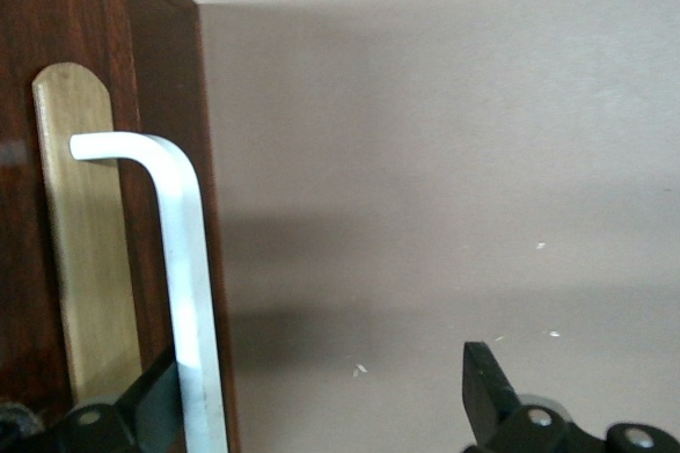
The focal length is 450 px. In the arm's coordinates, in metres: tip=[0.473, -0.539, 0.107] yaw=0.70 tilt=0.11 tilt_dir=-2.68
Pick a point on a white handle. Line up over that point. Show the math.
White handle: pixel (188, 261)
Where the gripper would land: (363, 283)
Error right in the picture ≈ -0.033 m
Error up in the picture ≈ 0.048 m
Picture right, in the arm's axes = (cos(yaw), sin(yaw)) = (cos(0.70), sin(0.70)) = (0.765, 0.644)
Picture up, in the arm's axes = (-sin(yaw), cos(yaw)) = (-0.644, 0.765)
Move = error right × picture right + error up × picture up = -0.033 × (0.765, 0.644) + 0.048 × (-0.644, 0.765) = (-0.056, 0.015) m
New position = tip + move = (0.473, -0.539) + (-0.056, 0.015) = (0.417, -0.524) m
Distance to move = √((-0.056)² + 0.015²) = 0.058 m
Already lined up (within 0.02 m)? 0.058 ≥ 0.02, so no
